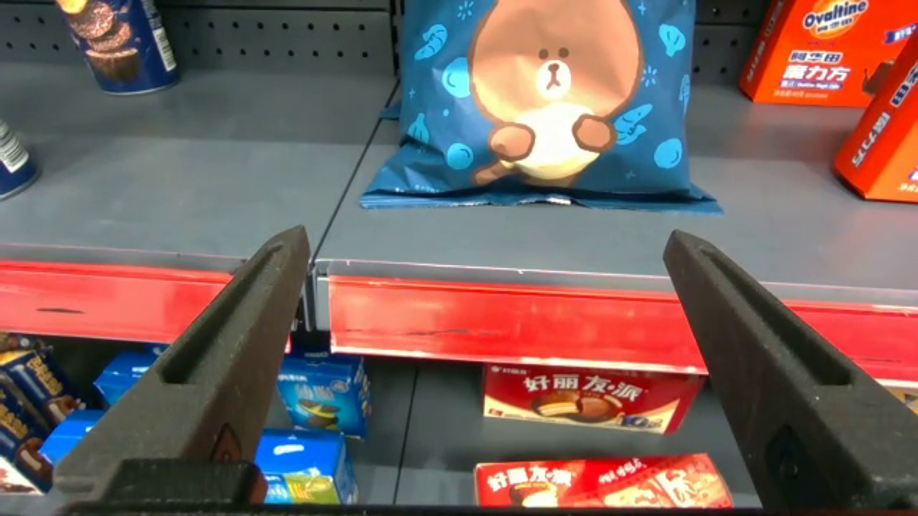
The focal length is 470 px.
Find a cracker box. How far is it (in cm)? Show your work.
Pixel: (628, 400)
Edge pixels: (485, 389), (691, 405)
Size in pixels = sqrt((691 - 485)^2 + (405 - 389)^2) = 207 px
Physical size ≈ 24.7 cm
Distance = focal length * physical size / size in pixels = 470 * 24.7 / 207 = 56.1 cm
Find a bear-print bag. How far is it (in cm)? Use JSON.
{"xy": [547, 80], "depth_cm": 23.6}
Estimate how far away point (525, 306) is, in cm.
23.0
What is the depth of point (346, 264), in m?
0.245
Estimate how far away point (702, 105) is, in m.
0.421
